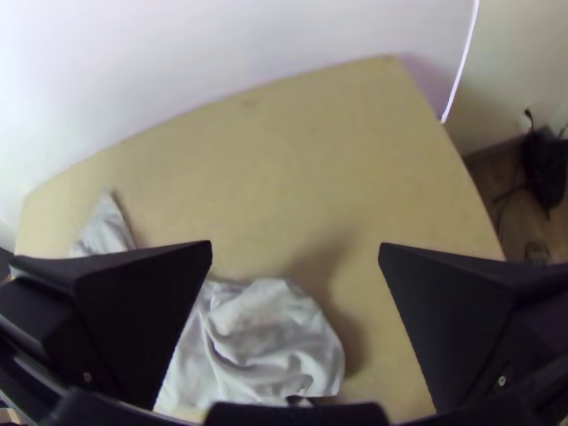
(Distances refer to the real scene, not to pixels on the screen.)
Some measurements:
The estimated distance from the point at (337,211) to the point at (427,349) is 29.8 centimeters.
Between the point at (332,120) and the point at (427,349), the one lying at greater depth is the point at (332,120).
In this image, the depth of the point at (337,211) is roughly 36.4 centimeters.
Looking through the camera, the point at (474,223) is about 30.6 centimeters away.
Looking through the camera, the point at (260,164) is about 42.0 centimeters away.
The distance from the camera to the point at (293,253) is 35.8 centimeters.
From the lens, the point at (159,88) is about 48.4 centimeters away.
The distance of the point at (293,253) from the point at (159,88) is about 43.3 centimeters.
